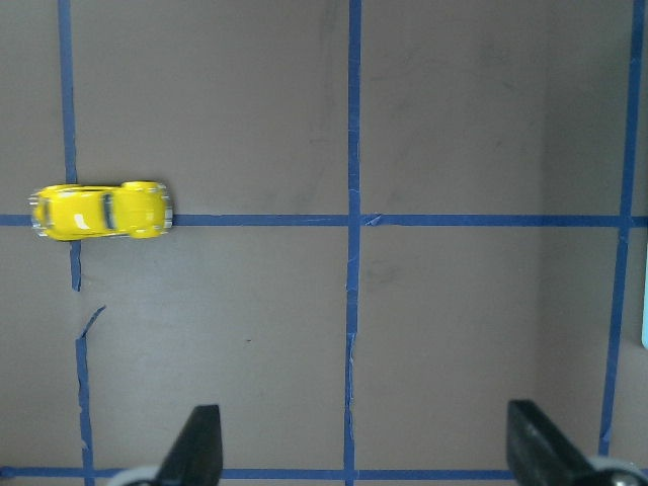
Q: How long is the yellow beetle car located at <68, 212> in reality in centimeters? Answer in a sentence.
A: Taking its longest dimension, the yellow beetle car located at <68, 212> measures about 11.6 centimeters.
Q: how wide would u say the yellow beetle car located at <68, 212> is
Measure in centimeters. Answer in a sentence.
A: Edge to edge, the yellow beetle car located at <68, 212> spans 4.2 centimeters.
Q: i need the depth for the yellow beetle car located at <68, 212>
Measure in centimeters. Answer in a sentence.
A: The yellow beetle car located at <68, 212> has a depth from the camera of 38.7 centimeters.
